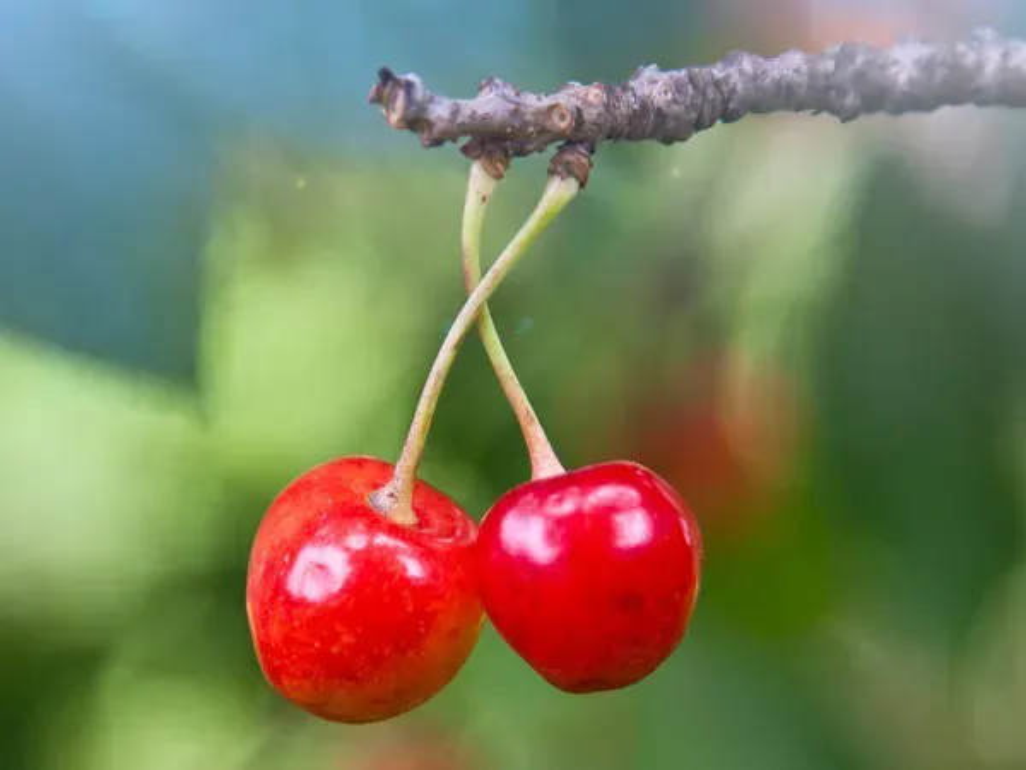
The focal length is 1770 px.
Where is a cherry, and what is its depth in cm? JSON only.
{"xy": [359, 594], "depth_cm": 14.8}
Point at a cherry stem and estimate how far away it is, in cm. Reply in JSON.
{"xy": [450, 346], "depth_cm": 15.4}
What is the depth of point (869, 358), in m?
0.198
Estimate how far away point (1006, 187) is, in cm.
19.3
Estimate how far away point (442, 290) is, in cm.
20.3
